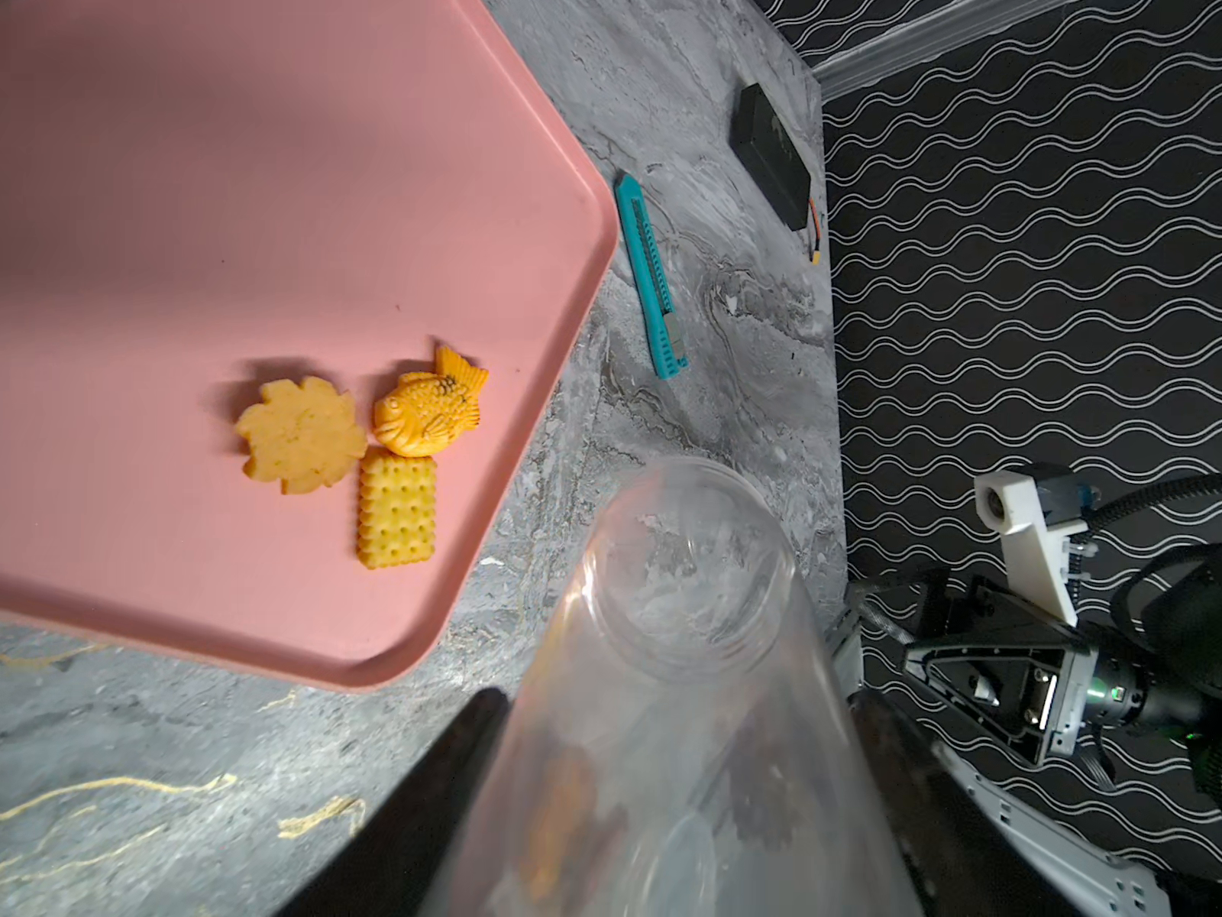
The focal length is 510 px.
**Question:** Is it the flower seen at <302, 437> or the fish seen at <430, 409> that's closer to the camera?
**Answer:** The flower is closest.

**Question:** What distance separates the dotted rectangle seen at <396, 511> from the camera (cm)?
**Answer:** The camera is 23.1 cm from the dotted rectangle seen at <396, 511>.

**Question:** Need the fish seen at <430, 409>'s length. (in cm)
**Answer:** 5.6 cm.

